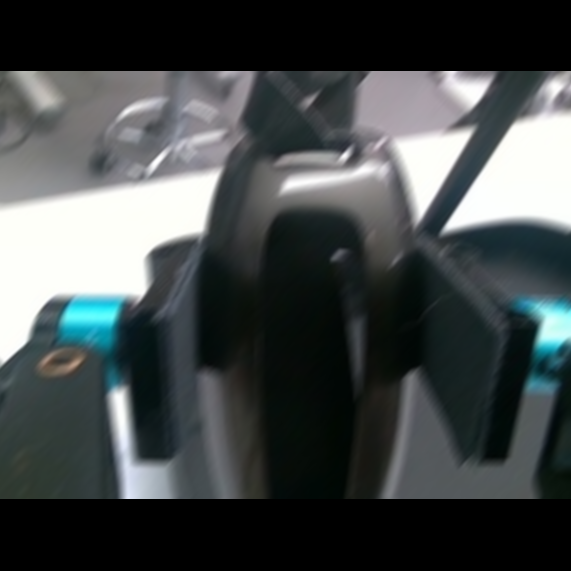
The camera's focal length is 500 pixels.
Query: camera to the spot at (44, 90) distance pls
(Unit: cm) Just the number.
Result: 130
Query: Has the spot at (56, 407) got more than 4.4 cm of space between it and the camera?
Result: yes
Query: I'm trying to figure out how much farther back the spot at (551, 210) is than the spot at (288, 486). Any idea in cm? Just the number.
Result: 29
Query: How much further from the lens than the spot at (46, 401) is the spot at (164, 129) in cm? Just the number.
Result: 114
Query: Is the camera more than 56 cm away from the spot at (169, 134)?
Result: yes
